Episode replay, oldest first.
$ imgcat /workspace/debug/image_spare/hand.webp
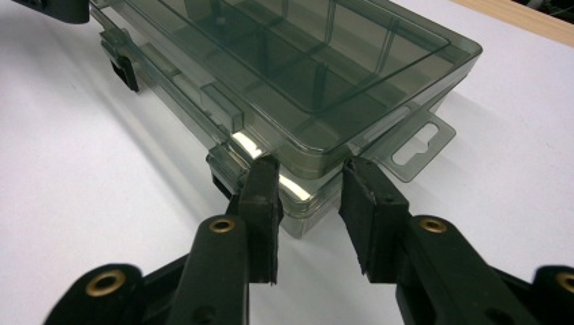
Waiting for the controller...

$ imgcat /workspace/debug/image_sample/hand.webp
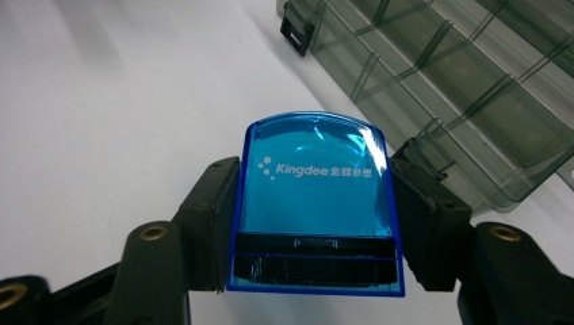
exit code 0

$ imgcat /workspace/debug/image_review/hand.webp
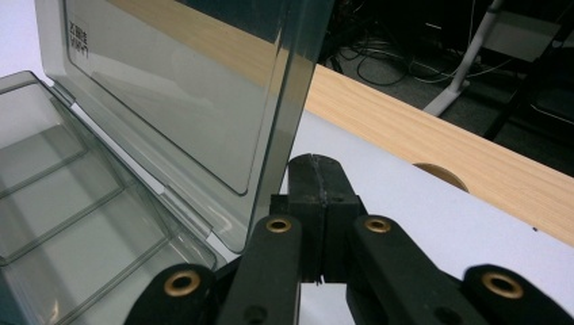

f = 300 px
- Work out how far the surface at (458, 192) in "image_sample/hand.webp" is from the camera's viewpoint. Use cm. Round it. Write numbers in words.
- Fifteen centimetres.
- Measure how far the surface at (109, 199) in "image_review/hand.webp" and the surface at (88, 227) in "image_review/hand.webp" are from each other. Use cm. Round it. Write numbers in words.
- Two centimetres.
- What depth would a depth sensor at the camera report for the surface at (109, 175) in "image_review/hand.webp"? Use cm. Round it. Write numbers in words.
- Eighteen centimetres.
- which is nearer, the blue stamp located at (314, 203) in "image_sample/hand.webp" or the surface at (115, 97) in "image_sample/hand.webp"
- The blue stamp located at (314, 203) in "image_sample/hand.webp".
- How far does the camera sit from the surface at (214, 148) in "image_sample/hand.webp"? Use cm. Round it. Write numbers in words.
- Seventeen centimetres.
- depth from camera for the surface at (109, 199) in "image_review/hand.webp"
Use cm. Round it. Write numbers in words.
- Seventeen centimetres.
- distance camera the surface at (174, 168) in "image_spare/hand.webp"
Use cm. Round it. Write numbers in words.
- Sixteen centimetres.
